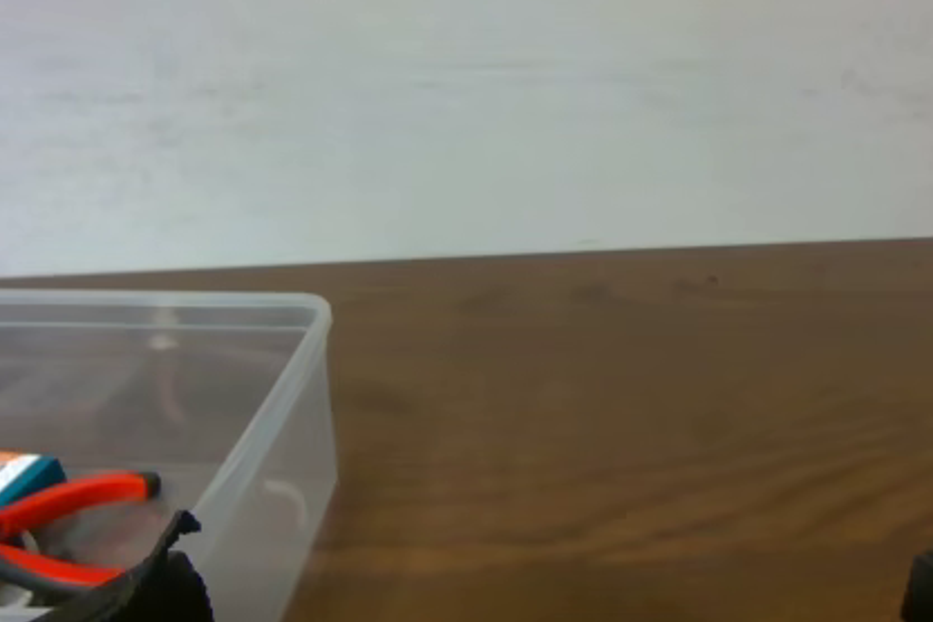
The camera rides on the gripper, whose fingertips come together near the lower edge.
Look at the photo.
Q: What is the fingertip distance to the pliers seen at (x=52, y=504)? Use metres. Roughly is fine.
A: Estimated at 0.33 metres.
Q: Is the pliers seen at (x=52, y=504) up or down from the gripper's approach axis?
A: It's down in the gripper's frame.
